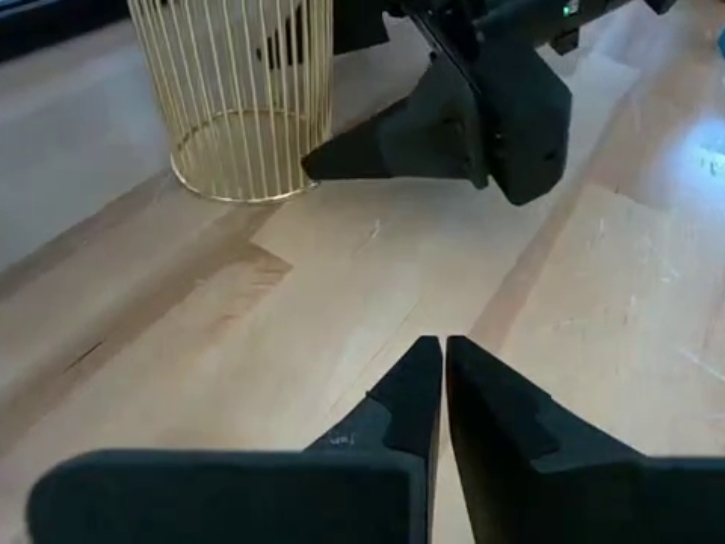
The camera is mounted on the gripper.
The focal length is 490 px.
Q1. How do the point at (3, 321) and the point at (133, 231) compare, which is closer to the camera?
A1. The point at (3, 321)

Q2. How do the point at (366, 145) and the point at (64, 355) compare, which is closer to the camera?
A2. The point at (64, 355)

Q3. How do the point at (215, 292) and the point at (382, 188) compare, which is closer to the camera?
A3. The point at (215, 292)

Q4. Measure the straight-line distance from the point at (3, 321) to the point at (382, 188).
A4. Around 0.166 m

